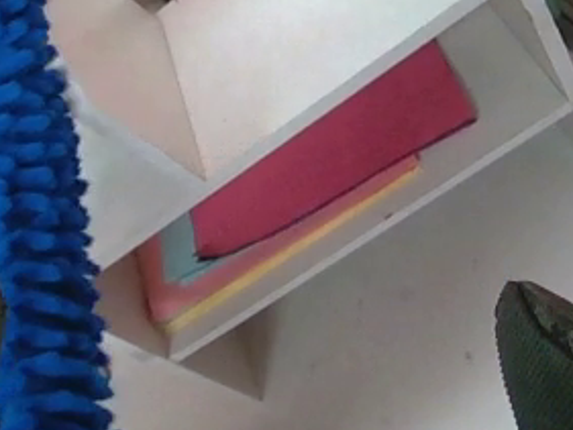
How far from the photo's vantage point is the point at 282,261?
539 mm

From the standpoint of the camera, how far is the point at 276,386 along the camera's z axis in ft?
2.139

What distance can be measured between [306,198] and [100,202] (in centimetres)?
13.9

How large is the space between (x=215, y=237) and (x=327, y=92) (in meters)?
0.180

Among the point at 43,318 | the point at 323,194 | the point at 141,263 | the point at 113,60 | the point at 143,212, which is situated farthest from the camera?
the point at 141,263

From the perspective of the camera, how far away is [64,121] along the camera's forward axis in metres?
0.343

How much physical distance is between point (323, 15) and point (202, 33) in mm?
83

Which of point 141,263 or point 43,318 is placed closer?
point 43,318

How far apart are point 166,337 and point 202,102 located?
187 mm

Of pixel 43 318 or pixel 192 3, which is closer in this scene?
pixel 43 318

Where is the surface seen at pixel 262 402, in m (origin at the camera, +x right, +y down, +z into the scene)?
(-0.020, 0.151, 0.652)

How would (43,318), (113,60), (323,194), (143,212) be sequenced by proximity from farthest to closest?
1. (323,194)
2. (143,212)
3. (113,60)
4. (43,318)

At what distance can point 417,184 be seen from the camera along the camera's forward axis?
51.3 centimetres

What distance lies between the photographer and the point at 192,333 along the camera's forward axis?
55.8 cm

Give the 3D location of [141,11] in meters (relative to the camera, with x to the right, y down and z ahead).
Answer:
(-0.088, -0.125, 0.488)

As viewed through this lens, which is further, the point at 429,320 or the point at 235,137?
the point at 429,320

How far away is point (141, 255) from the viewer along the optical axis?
590mm

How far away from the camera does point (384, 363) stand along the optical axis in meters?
0.611

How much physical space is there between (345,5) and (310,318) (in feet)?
0.995

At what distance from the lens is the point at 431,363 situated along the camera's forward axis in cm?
59.3

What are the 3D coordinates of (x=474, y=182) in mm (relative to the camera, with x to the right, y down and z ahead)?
(146, -26, 635)

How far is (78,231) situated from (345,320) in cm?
35.1

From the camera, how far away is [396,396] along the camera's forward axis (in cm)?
59.6
